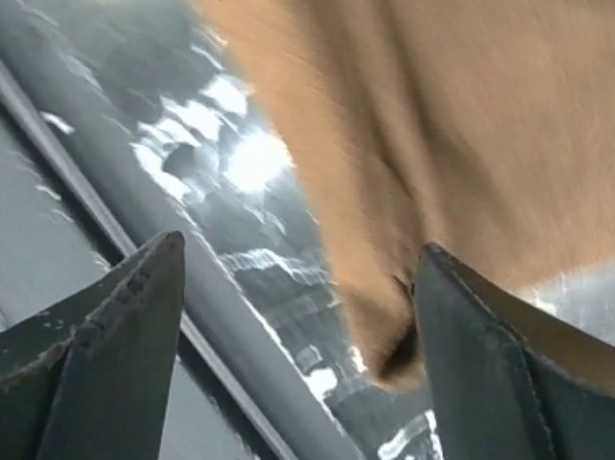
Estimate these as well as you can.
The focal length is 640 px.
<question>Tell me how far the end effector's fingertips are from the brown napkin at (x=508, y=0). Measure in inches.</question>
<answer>3.8 inches</answer>
